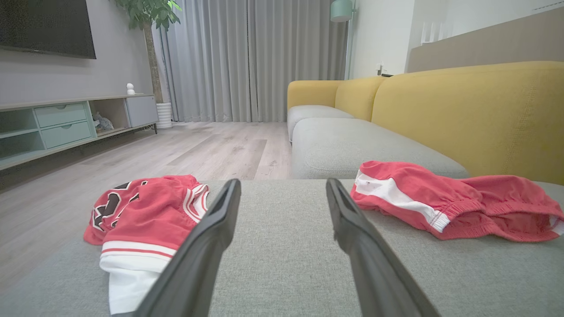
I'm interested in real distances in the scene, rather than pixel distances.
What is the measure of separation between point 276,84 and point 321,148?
3047 mm

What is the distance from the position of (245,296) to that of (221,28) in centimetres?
395.0

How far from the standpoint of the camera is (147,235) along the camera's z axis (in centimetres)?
25.6

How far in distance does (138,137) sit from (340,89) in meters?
2.485

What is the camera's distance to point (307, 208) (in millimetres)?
362

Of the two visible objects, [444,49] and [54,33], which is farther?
[54,33]

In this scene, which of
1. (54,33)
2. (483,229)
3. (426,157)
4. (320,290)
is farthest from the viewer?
(54,33)

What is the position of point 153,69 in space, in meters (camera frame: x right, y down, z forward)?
(-1.733, -1.339, 2.857)

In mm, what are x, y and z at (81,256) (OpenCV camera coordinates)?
(-272, 120, 279)

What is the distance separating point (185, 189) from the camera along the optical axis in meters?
0.337

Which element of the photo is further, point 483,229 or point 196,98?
point 196,98

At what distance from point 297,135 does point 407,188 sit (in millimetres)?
960

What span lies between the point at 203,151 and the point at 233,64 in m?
2.092

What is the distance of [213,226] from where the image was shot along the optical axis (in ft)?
0.244

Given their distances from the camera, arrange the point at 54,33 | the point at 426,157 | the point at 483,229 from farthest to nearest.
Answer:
the point at 54,33, the point at 426,157, the point at 483,229

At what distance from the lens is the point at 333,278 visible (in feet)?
0.766

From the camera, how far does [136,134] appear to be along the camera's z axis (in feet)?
9.009

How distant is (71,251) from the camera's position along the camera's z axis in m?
0.293

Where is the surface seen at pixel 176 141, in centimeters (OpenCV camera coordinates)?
(-117.4, -30.1, 238.1)

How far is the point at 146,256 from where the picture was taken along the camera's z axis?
236 mm

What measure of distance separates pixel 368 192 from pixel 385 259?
0.306 metres

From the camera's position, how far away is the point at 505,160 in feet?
2.112

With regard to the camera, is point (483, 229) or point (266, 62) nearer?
point (483, 229)
